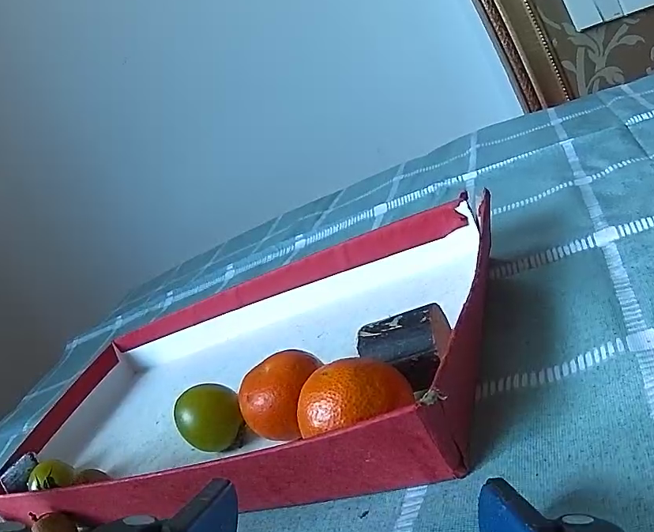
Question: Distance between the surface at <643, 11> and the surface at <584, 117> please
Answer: Roughly 432 mm

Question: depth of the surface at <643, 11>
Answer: Roughly 771 mm

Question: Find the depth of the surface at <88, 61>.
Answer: Roughly 909 mm

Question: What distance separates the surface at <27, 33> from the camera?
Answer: Roughly 894 mm

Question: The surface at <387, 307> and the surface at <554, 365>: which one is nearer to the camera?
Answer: The surface at <554, 365>

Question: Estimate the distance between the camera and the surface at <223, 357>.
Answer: Roughly 396 mm

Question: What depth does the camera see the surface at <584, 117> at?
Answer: Roughly 525 mm

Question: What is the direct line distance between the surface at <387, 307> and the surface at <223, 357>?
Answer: Roughly 126 mm

